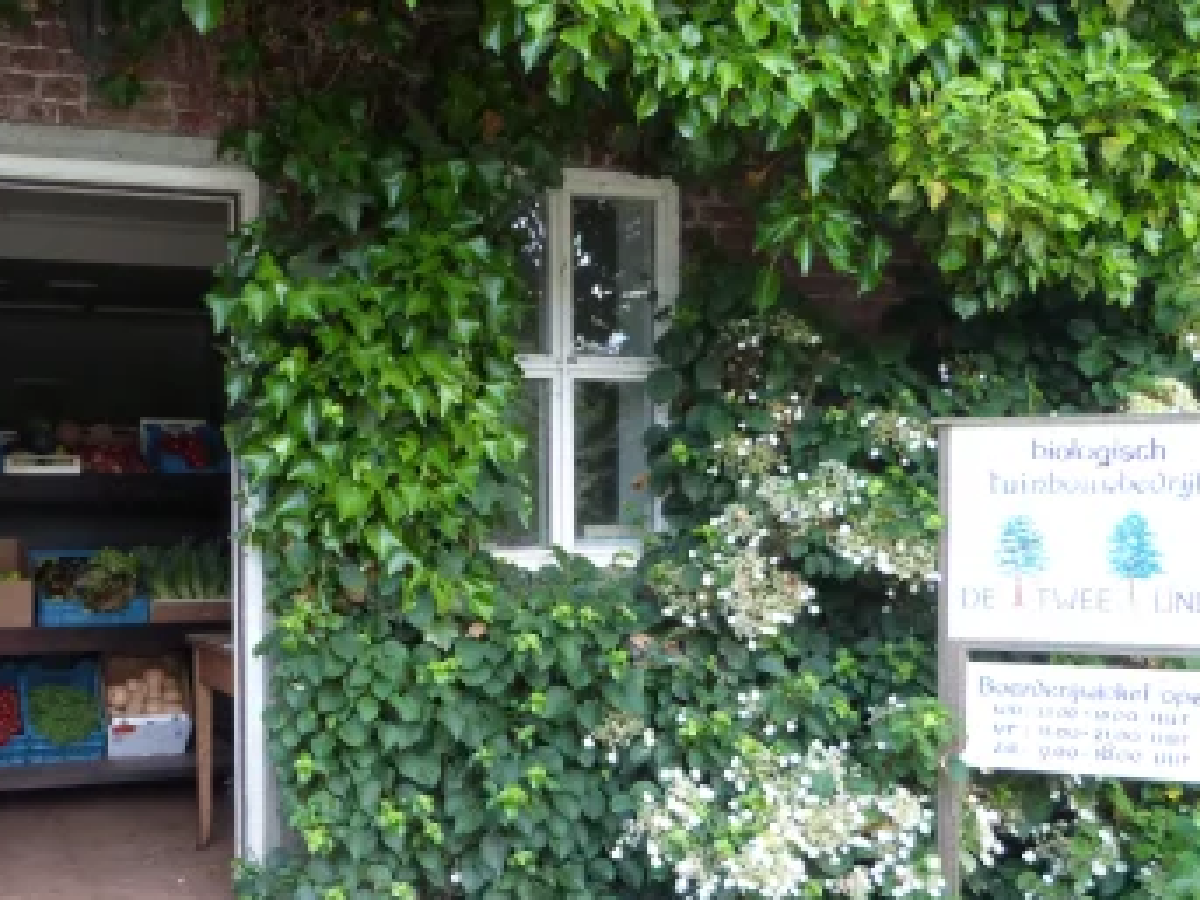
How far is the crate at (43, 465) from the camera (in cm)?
514.6
